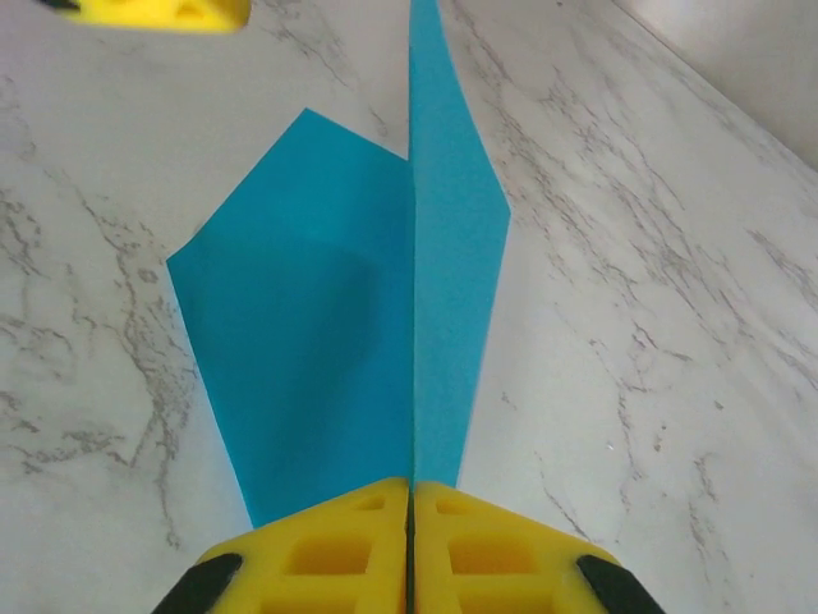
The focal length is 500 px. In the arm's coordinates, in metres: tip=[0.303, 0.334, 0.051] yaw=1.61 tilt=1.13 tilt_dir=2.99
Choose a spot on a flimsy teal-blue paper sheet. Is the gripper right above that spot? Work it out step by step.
Flimsy teal-blue paper sheet: at (336, 284)
Spot straight below the gripper: (356, 549)
Offset right in the image ~ -0.013 m
Offset up in the image ~ 0.077 m
Image right, in the arm's axes = (cos(yaw), sin(yaw)) = (cos(1.61), sin(1.61)) = (-0.039, 0.999)
Image up, in the arm's axes = (-sin(yaw), cos(yaw)) = (-0.999, -0.039)
Move = offset right * image right + offset up * image up = -0.013 * (-0.039, 0.999) + 0.077 * (-0.999, -0.039) = (-0.076, -0.016) m
Goal = tip + move = (0.303, 0.334) + (-0.076, -0.016) = (0.227, 0.318) m
Distance to move = sqrt((-0.076)**2 + (-0.016)**2) = 0.078 m
Lined up (within 0.02 m)? 0.078 >= 0.02, so no
